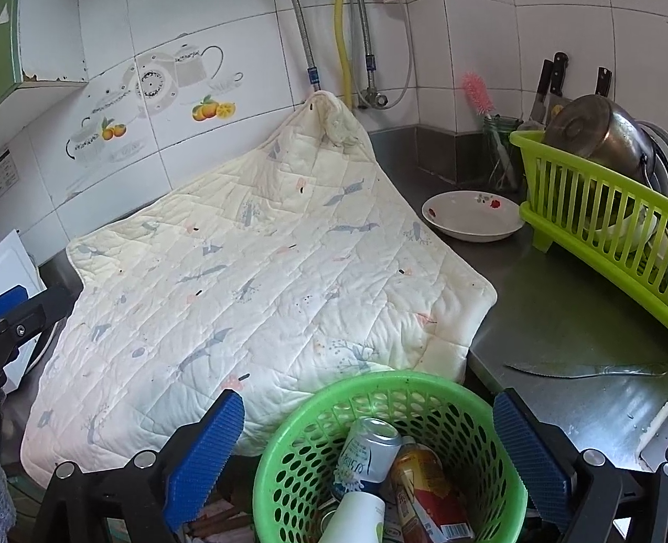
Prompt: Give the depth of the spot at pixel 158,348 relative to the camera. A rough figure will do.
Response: ~0.41 m

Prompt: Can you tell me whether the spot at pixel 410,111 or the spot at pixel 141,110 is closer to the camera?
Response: the spot at pixel 141,110

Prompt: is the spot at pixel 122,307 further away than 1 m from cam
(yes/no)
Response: no

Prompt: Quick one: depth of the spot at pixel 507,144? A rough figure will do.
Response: ~0.60 m

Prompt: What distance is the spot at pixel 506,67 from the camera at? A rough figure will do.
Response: ~0.60 m

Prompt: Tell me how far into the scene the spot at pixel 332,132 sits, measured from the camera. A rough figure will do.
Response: ~0.61 m

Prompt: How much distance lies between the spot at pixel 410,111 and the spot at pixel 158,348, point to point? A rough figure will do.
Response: ~0.78 m

